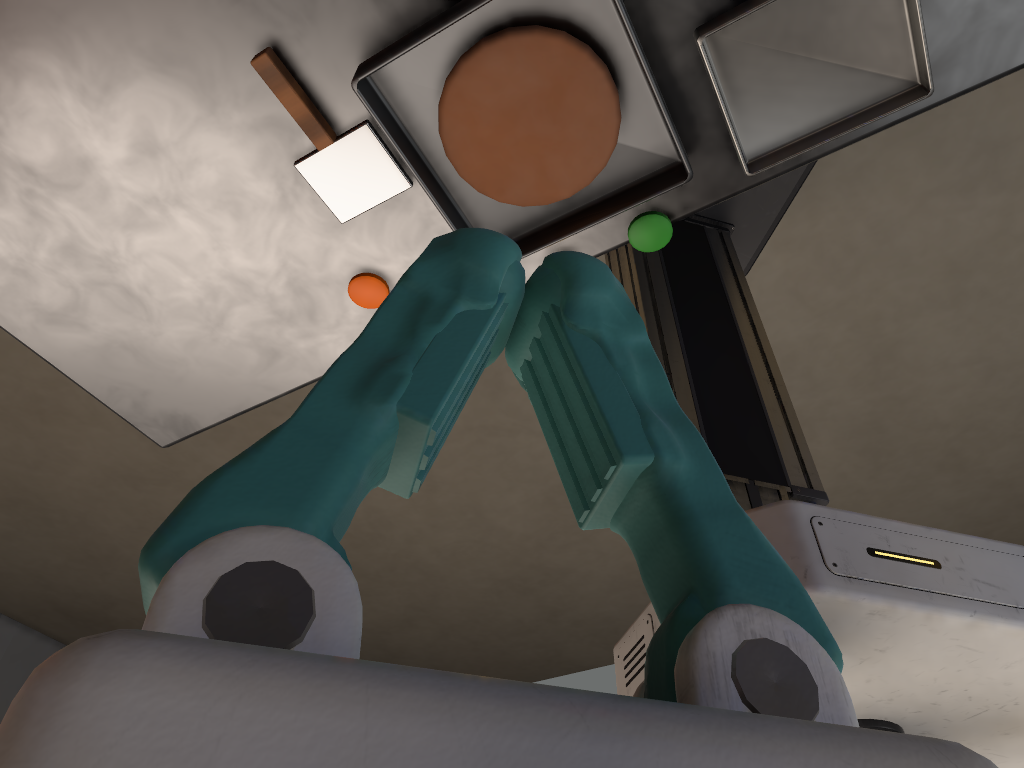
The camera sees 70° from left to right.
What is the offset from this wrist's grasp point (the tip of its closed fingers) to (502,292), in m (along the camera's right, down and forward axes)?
(-0.002, 0.002, -0.015)

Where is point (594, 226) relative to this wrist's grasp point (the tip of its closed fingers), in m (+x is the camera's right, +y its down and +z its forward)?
(0.082, -0.141, 0.601)

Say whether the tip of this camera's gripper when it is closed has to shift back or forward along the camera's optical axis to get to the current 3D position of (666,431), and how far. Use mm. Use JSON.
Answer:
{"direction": "back", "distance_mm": 26}

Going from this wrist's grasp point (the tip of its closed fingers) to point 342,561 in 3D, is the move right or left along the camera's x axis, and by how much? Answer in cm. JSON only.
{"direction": "left", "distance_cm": 1.7}

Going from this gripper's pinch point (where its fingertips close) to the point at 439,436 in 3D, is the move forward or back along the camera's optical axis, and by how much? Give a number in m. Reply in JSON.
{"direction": "back", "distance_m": 0.029}

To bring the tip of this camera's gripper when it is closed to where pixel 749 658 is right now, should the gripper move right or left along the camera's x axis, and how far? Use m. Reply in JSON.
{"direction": "right", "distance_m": 0.023}

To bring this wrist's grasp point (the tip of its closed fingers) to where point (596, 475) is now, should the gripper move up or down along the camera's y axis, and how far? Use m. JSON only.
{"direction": "down", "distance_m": 0.028}

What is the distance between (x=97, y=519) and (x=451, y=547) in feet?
4.065

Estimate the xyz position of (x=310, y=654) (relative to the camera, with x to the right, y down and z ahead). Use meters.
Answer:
(-0.014, 0.018, 0.049)

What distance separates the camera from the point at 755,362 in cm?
111.3

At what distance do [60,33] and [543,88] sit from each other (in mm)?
404

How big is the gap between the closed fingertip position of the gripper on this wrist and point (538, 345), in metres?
0.015

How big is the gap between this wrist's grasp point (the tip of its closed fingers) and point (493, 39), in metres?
0.527

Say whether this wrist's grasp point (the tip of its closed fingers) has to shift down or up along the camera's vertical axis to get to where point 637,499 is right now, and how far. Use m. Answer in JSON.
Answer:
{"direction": "down", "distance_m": 0.031}

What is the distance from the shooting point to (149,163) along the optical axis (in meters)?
0.683

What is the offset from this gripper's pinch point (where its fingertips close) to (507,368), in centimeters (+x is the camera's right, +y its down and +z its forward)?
(-1.3, -2.7, 189.0)

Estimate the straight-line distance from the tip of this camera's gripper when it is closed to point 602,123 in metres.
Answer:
0.547

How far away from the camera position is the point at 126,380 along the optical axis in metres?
0.880

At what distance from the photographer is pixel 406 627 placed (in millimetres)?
3042

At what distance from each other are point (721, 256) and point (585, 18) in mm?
808
